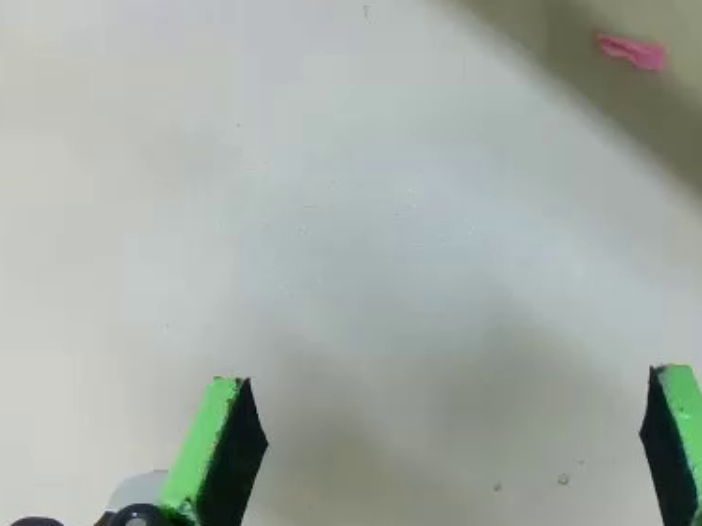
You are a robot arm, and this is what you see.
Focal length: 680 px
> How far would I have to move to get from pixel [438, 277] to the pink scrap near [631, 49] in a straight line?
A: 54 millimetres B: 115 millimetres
B
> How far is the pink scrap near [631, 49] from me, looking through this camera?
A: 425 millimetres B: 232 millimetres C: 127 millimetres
B
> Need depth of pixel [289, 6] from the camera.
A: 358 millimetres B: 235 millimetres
B
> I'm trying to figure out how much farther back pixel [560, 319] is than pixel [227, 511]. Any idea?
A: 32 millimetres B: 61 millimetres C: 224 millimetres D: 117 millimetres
D
